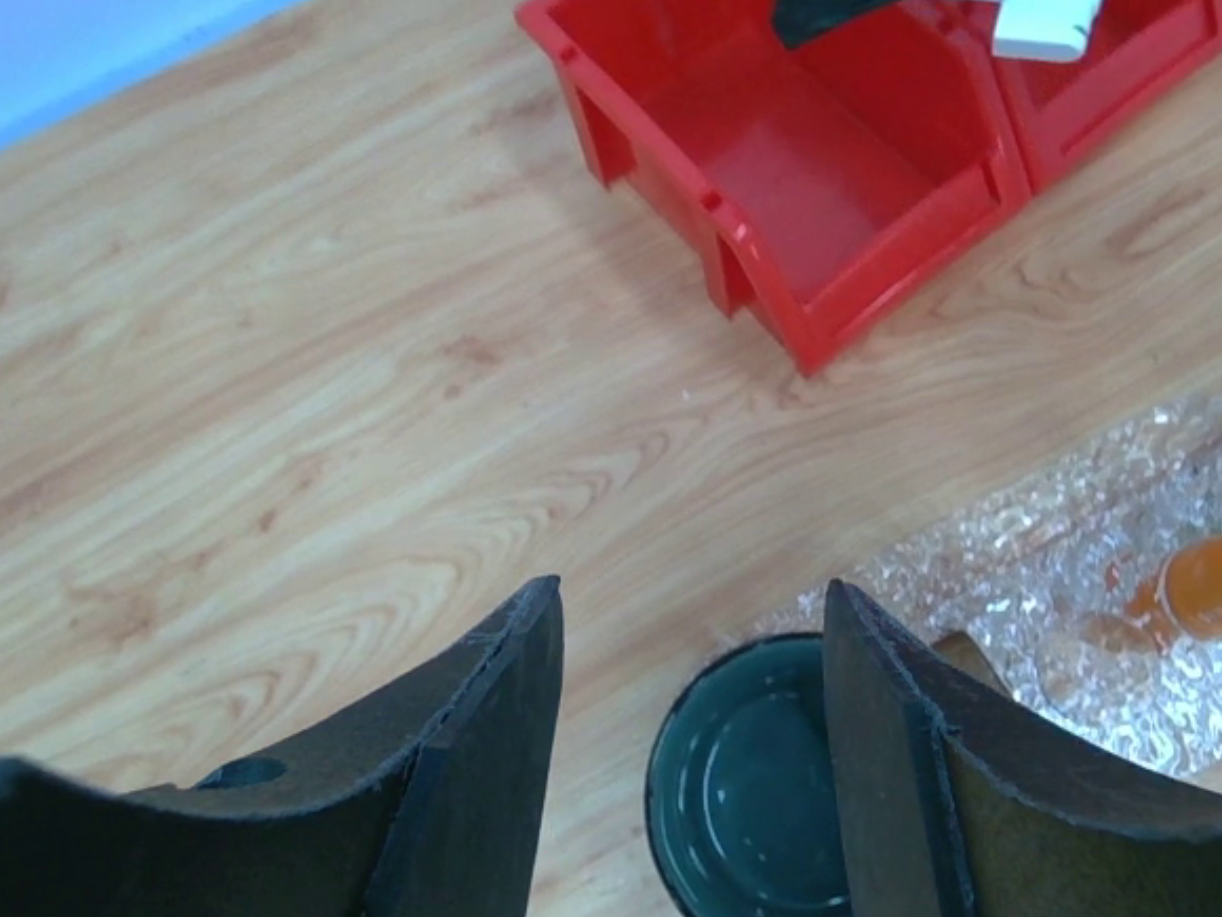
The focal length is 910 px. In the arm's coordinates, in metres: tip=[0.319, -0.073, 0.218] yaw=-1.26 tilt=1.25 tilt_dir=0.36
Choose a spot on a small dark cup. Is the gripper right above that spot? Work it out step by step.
Small dark cup: at (740, 804)
Spot straight below the gripper: (769, 724)
Error right in the picture: about -0.011 m
Error up in the picture: about -0.027 m
Picture right, in the arm's axes = (cos(yaw), sin(yaw)) = (cos(-1.26), sin(-1.26)) = (0.306, -0.952)
Picture up, in the arm's axes = (-sin(yaw), cos(yaw)) = (0.952, 0.306)
Move = error right * picture right + error up * picture up = -0.011 * (0.306, -0.952) + (-0.027) * (0.952, 0.306) = (-0.029, 0.002) m
New position = tip + move = (0.319, -0.073) + (-0.029, 0.002) = (0.290, -0.071) m
Distance to move = sqrt((-0.029)^2 + 0.002^2) = 0.029 m
Lined up (within 0.02 m)? 0.029 >= 0.02, so no
